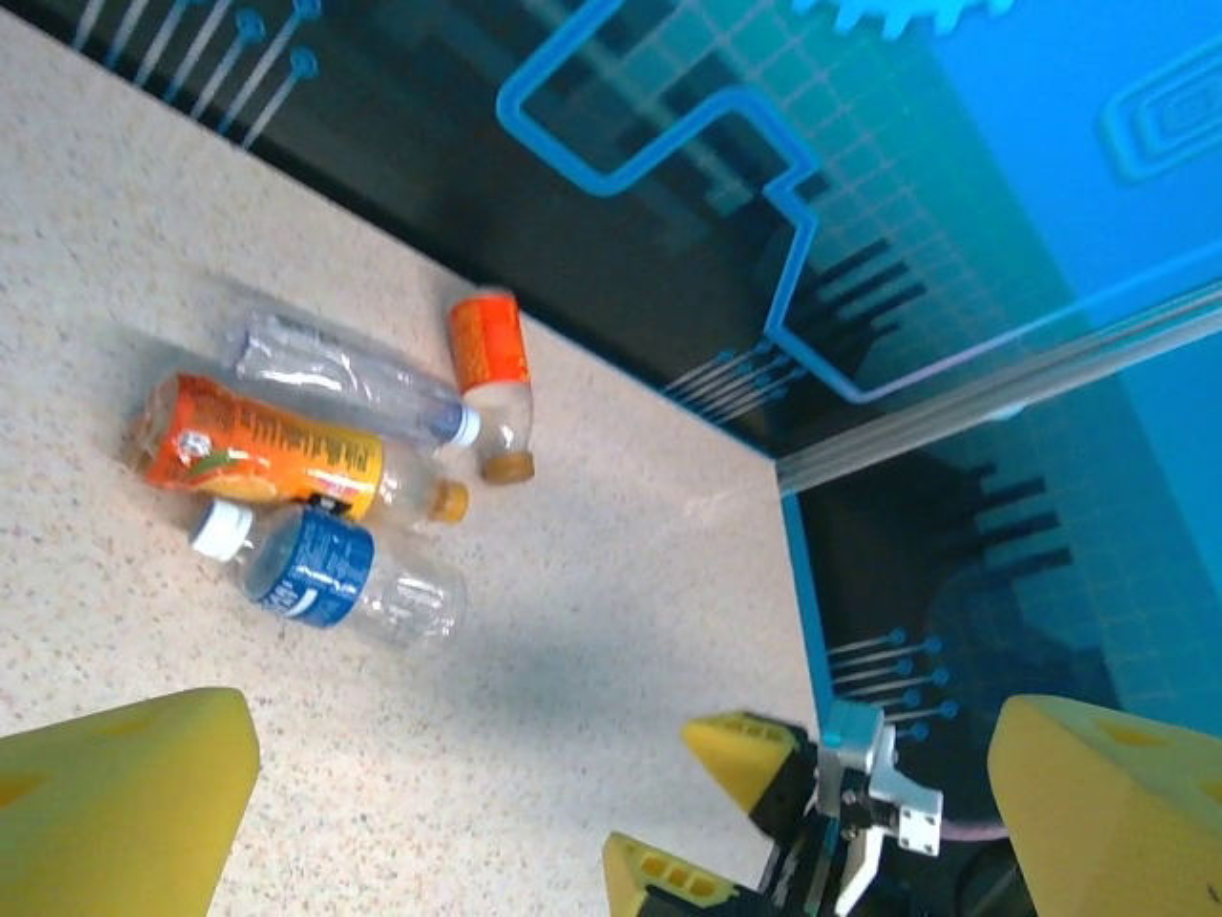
Q: Can u tell how long the bottle at pixel (308, 564) is
Use inches. Round it. Just the number.
A: 6
Q: How far into the scene is the bottle at pixel (308, 564), counting from the camera? Use inches. Round it. Just the number.
A: 16
